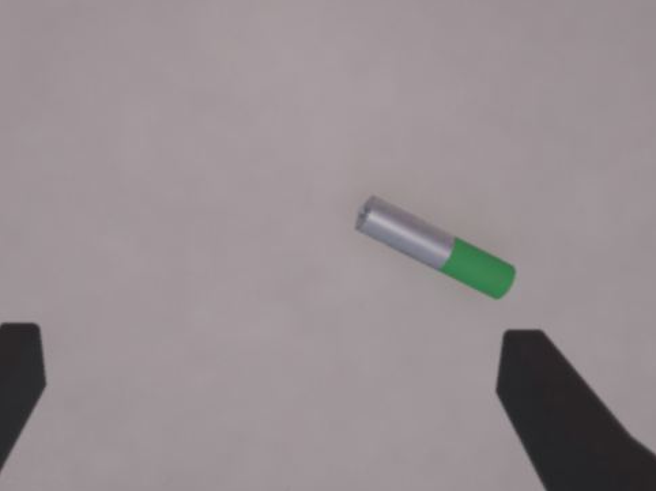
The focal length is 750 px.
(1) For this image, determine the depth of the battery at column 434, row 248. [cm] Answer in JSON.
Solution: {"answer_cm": 19.7}
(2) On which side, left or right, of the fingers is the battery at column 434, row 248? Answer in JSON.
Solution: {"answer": "right"}
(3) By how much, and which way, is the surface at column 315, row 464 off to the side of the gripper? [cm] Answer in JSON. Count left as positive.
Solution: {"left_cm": -1.3}
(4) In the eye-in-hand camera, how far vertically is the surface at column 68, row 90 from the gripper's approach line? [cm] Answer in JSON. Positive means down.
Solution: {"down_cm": -2.8}
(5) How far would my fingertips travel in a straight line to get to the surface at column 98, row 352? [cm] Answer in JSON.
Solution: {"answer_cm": 10.0}
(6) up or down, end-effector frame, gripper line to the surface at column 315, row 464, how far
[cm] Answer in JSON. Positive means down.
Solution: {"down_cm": 7.8}
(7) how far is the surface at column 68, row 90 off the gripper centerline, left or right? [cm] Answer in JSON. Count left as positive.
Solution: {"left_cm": 5.4}
